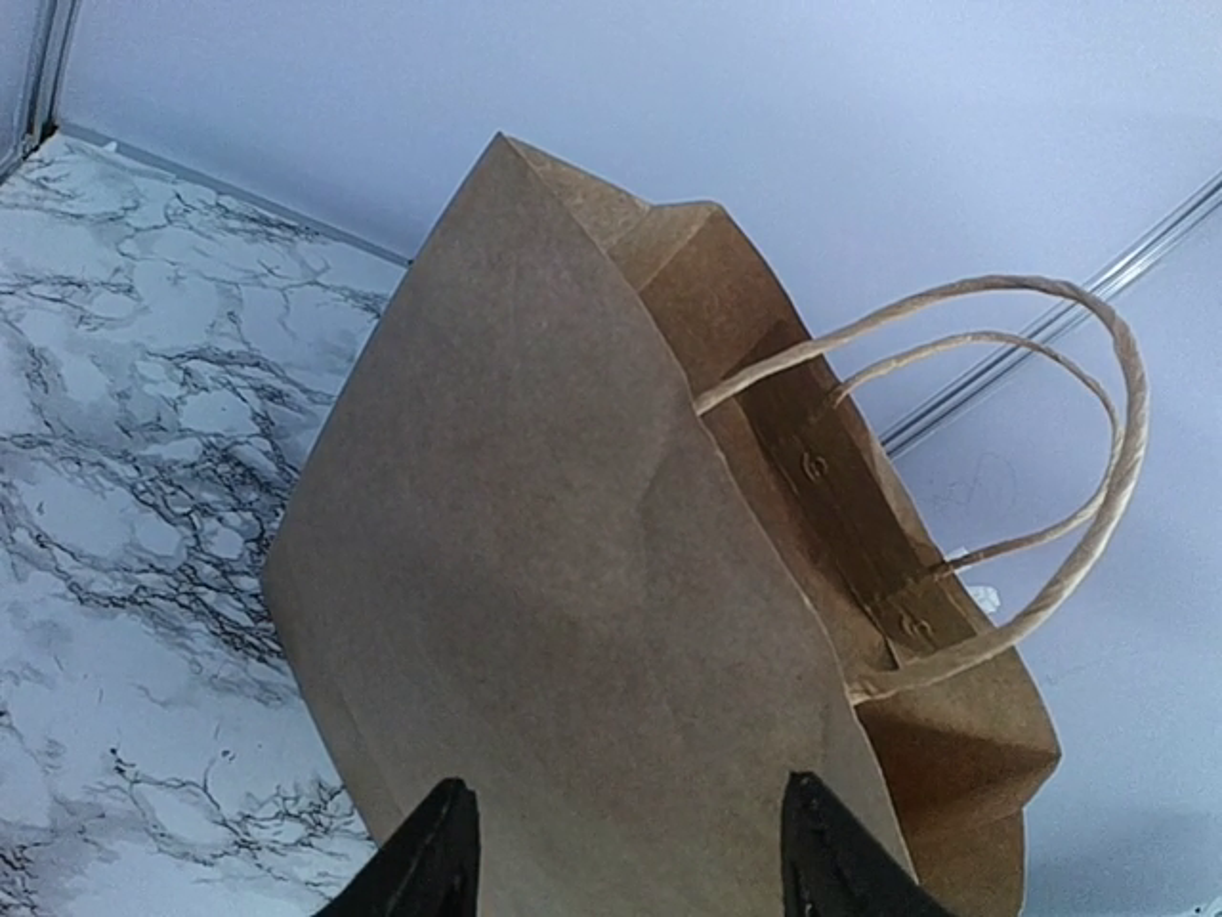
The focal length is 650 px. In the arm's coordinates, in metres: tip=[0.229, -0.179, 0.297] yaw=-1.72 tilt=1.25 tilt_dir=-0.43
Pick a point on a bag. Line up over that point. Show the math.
Bag: pixel (579, 597)
Spot straight below the gripper: (281, 862)
Error right in the image: about 0.016 m
Error up in the image: about 0.062 m
Image right, in the arm's axes = (cos(yaw), sin(yaw)) = (cos(-1.72), sin(-1.72)) = (-0.149, -0.989)
Image up, in the arm's axes = (-sin(yaw), cos(yaw)) = (0.989, -0.149)
Move = error right * image right + error up * image up = 0.016 * (-0.149, -0.989) + 0.062 * (0.989, -0.149) = (0.059, -0.025) m
Goal = tip + move = (0.229, -0.179) + (0.059, -0.025) = (0.288, -0.204) m
Distance to move = sqrt(0.059^2 + (-0.025)^2) = 0.064 m
Lined up already (within 0.02 m)? 0.064 >= 0.02, so no
